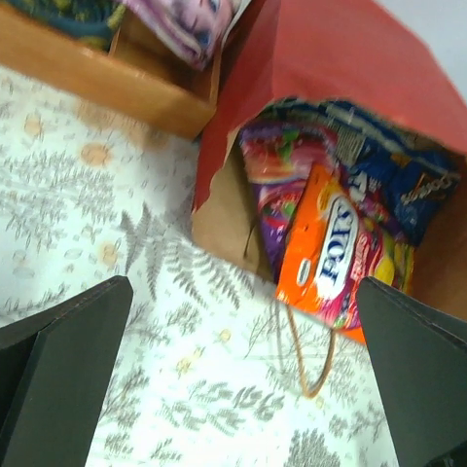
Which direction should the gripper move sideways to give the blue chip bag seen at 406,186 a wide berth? left
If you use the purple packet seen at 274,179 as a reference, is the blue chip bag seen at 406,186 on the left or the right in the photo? right
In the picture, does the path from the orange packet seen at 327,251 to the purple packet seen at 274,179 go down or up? up
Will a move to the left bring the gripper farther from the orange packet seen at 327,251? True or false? True.
